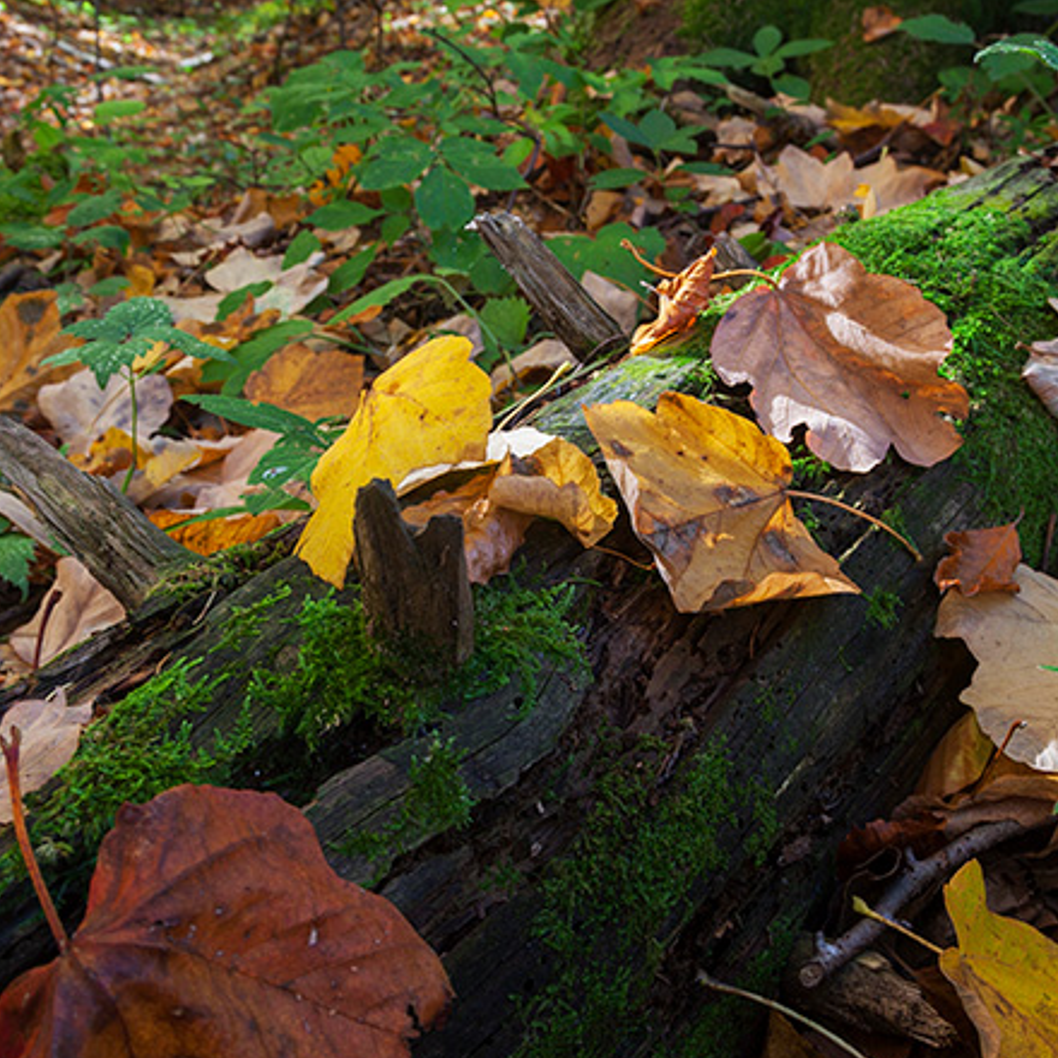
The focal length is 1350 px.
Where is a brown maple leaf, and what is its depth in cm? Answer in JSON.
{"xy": [215, 1032], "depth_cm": 35.8}
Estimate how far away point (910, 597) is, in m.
0.567
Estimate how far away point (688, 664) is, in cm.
50.7
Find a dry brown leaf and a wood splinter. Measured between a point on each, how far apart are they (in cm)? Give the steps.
Dry brown leaf: at (1047, 1044), depth ≈ 46.7 cm
Wood splinter: at (412, 580), depth ≈ 44.7 cm
Gap in the image plane ≈ 27.3 cm
Depth gap = 46.7 - 44.7 = 2.0 cm
Distance = sqrt(gap in the image plane^2 + depth gap^2) = sqrt(27.3^2 + 2.0^2) = 27.4 cm
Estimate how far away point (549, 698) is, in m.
0.473
